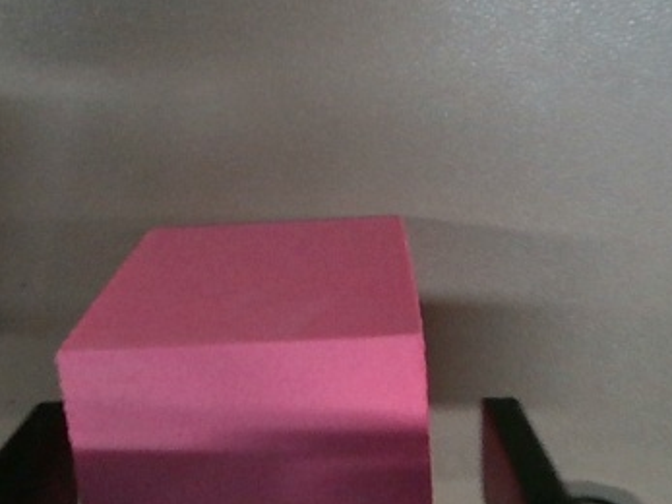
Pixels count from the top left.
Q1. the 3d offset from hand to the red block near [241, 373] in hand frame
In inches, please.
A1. It needs 0.2 inches to the left, 1.1 inches up and 1.6 inches back.

